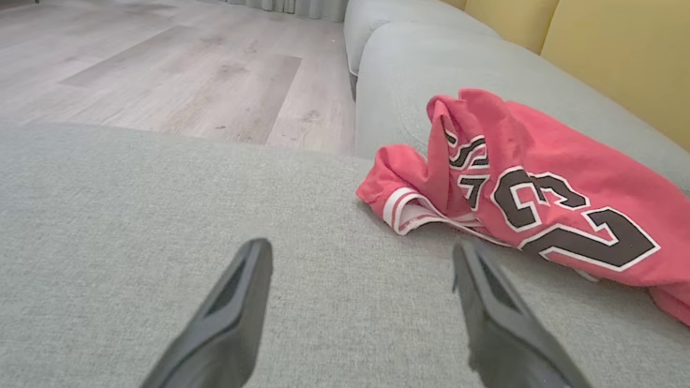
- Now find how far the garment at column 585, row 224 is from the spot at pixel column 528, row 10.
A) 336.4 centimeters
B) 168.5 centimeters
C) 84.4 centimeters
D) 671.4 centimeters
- B
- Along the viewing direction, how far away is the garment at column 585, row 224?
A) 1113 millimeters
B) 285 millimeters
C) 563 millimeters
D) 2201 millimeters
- B
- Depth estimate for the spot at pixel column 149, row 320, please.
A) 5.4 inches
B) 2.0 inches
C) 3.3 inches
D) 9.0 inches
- D
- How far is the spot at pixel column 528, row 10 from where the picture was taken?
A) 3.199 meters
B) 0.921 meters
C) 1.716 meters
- C
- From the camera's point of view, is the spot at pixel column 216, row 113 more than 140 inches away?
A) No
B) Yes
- A
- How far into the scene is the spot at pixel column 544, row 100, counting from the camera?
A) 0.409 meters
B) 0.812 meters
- B
